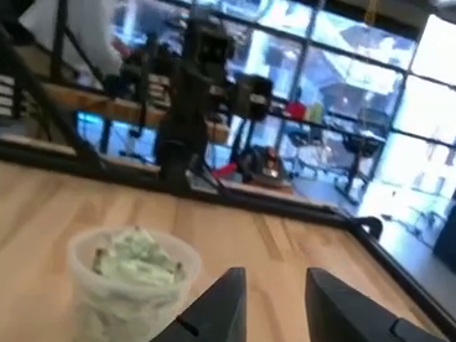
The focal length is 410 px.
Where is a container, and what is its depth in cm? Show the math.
Position in the image: (127, 311)
Opposite edges: (75, 298), (187, 292)
Size in pixels = √((187 - 75)² + (298 - 292)²) = 112 px
Actual size ≈ 8.3 cm
Depth = focal length × actual size / size in pixels = 410 × 8.3 / 112 = 30.4 cm
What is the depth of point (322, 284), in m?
0.094
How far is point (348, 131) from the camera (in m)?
4.320
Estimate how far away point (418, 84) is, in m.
4.341
